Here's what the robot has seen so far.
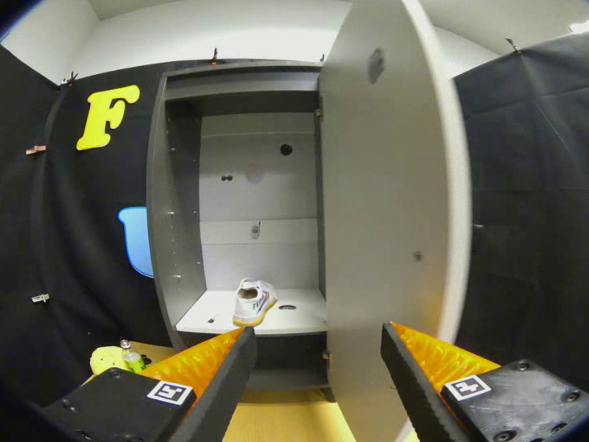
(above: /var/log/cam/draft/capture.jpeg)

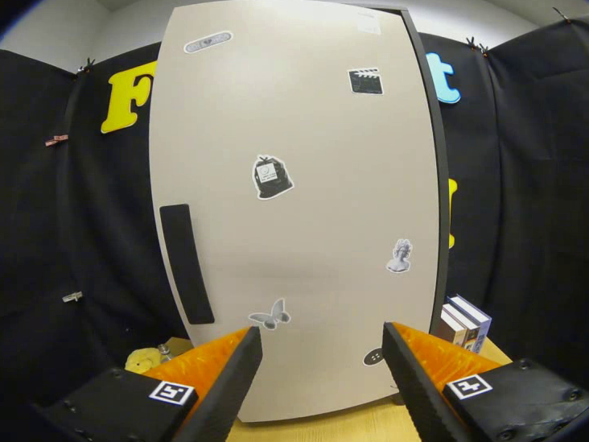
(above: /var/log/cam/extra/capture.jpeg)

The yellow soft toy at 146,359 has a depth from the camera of 0.525m.
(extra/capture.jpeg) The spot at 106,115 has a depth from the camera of 0.724m.
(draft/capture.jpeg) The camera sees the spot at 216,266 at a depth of 0.763m.
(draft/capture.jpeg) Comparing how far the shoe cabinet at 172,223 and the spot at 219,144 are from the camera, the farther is the spot at 219,144.
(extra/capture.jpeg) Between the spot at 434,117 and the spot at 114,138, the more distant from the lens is the spot at 114,138.
